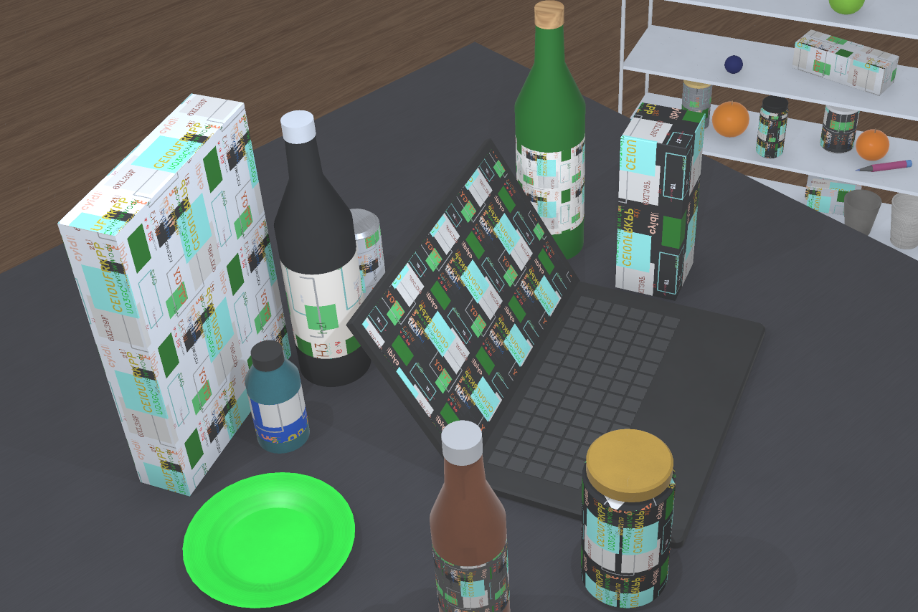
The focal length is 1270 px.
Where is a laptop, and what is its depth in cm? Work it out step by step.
Pixel: (546, 350)
Opposite edges: (400, 253), (713, 467)
Size in pixels = sqrt((713 - 400)**2 + (467 - 253)**2) = 379 px
Actual size ~ 35.6 cm
Distance from the camera = focal length * actual size / size in pixels = 1270 * 35.6 / 379 = 119.3 cm
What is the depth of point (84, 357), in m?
1.372
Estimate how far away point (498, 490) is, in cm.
118.3
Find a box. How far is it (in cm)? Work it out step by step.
Pixel: (658, 199)
Opposite edges: (648, 294), (664, 106)
Size in pixels = sqrt((664 - 648)**2 + (294 - 106)**2) = 189 px
Actual size ~ 21.0 cm
Distance from the camera = focal length * actual size / size in pixels = 1270 * 21.0 / 189 = 141.1 cm
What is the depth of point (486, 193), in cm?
131.0
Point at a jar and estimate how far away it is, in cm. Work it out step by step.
Pixel: (627, 517)
Opposite edges: (581, 516), (672, 520)
Size in pixels = sqrt((672 - 581)**2 + (520 - 516)**2) = 91 px
Actual size ~ 7.3 cm
Distance from the camera = focal length * actual size / size in pixels = 1270 * 7.3 / 91 = 101.9 cm
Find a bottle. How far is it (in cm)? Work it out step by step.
Pixel: (552, 134)
Opposite edges: (515, 129), (584, 129)
Size in pixels = 584 - 515 = 69 px
Actual size ~ 7.4 cm
Distance from the camera = focal length * actual size / size in pixels = 1270 * 7.4 / 69 = 136.2 cm
